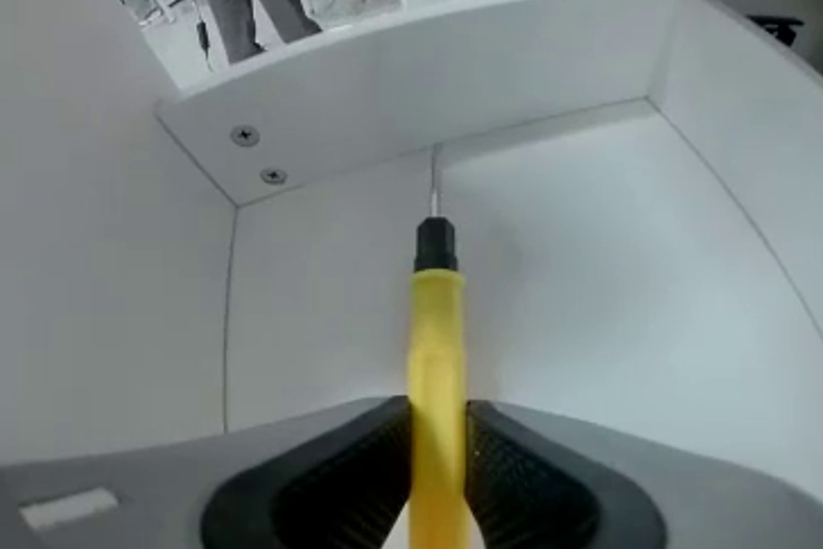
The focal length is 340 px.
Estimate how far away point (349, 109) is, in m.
0.155
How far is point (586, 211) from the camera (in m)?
0.166
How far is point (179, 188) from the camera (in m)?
0.140
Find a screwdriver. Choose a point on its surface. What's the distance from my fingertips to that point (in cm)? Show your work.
Where the fingertips would meet: pixel (423, 397), depth ~ 10.7 cm
Screwdriver: pixel (435, 389), depth ~ 10.5 cm
Ahead = object depth - fingertip depth = 10.5 - 10.7 = -0.2 cm
Right of the fingertips ~ 0.4 cm
Down from the fingertips ~ -0.4 cm
Total distance = sqrt(ahead**2 + right**2 + down**2) = sqrt((-0.2)**2 + 0.4**2 + (-0.4)**2) = 0.6 cm
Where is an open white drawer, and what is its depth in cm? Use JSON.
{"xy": [634, 254], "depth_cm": 15.3}
